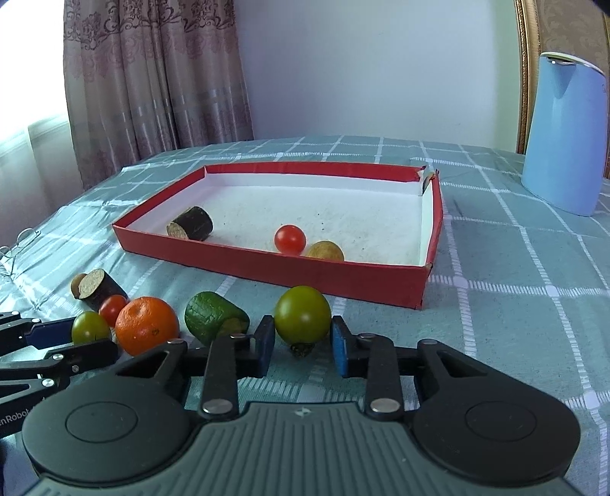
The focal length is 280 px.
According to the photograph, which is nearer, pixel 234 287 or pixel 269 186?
pixel 234 287

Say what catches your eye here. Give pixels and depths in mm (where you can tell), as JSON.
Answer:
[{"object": "red tomato", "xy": [290, 239], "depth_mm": 231}, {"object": "blue kettle", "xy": [563, 133]}, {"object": "brown fruit", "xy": [326, 250]}, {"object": "red tray", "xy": [267, 267], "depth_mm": 202}]

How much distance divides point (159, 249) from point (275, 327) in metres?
0.172

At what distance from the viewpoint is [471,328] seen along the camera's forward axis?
157 millimetres

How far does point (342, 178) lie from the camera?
33.9 cm

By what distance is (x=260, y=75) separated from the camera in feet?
3.813

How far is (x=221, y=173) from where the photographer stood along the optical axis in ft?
1.309

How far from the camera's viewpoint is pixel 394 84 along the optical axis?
2.957 feet

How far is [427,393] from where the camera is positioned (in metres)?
0.068

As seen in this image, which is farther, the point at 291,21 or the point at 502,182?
the point at 291,21

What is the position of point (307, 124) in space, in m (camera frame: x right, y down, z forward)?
(0.027, -0.582, 1.189)

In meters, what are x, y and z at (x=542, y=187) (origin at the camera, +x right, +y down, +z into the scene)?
(0.355, -0.098, 0.301)

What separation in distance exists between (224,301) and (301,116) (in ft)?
3.972

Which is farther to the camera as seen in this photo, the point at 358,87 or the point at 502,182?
the point at 358,87

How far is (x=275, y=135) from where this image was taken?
4.293 ft

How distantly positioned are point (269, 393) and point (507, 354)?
14.5 centimetres

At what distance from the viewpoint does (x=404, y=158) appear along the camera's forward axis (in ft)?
1.451

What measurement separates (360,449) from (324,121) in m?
1.263
